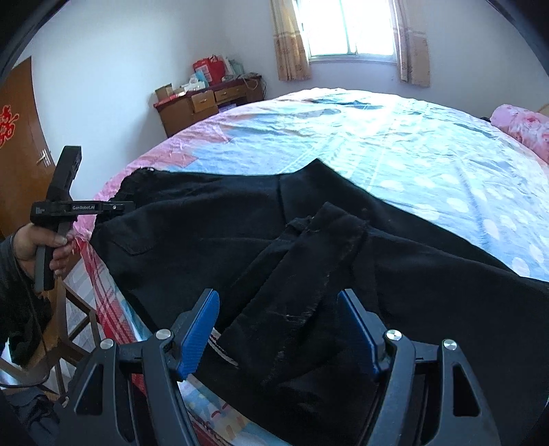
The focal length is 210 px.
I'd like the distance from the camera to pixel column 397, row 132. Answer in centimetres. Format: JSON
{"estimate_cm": 37.0}
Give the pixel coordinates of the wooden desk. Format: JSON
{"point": [206, 103]}
